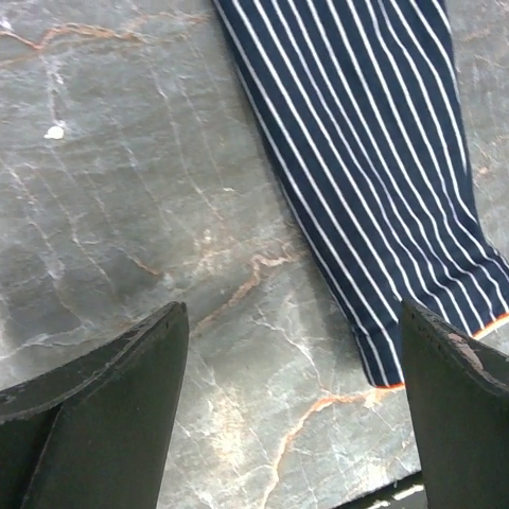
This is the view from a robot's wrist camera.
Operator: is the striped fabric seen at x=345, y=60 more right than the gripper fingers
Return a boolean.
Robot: true
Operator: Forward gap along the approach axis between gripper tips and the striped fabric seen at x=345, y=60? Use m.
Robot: 0.098
